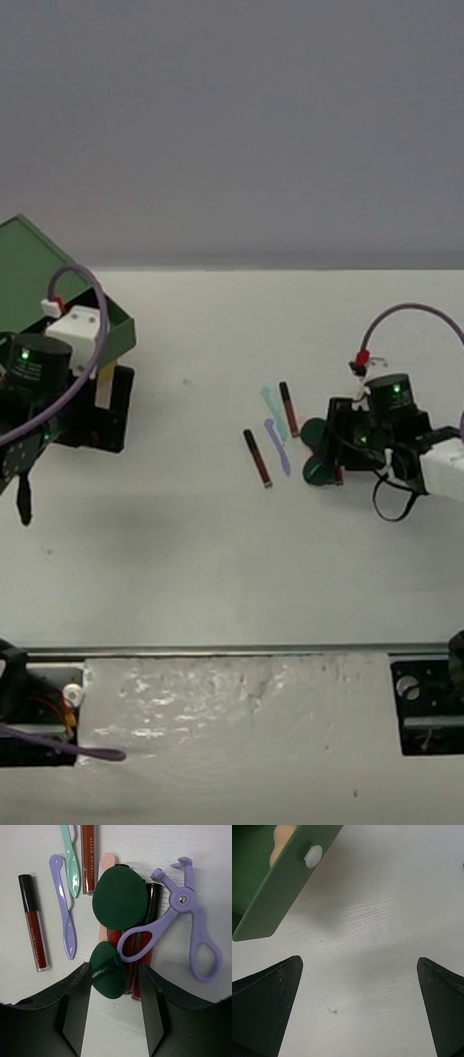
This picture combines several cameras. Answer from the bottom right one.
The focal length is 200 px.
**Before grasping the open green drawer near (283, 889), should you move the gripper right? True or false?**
False.

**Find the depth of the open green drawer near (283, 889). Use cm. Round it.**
17 centimetres.

